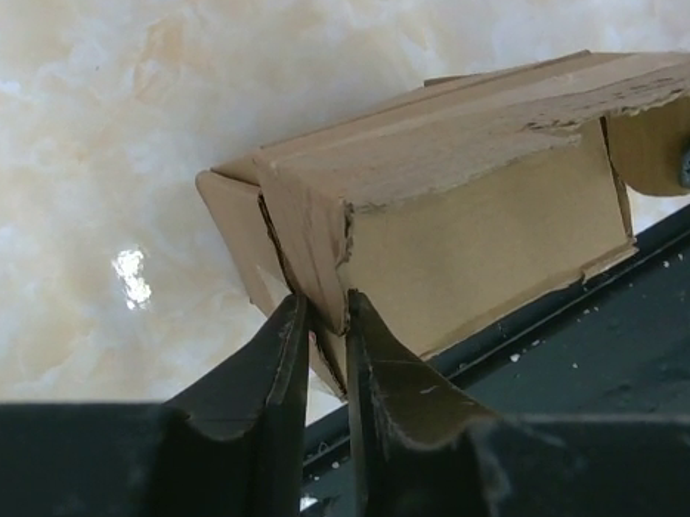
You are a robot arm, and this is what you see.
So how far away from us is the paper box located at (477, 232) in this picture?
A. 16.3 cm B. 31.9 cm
A.
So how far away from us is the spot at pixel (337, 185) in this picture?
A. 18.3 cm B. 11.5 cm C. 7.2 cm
B.
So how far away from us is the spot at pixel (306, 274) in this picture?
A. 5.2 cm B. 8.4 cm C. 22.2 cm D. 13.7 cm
D.
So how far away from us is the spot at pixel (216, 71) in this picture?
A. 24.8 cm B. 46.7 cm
A.
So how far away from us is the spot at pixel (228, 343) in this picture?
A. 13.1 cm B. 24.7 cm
B.
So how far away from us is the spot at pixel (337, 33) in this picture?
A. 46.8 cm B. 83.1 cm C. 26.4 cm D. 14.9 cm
C.
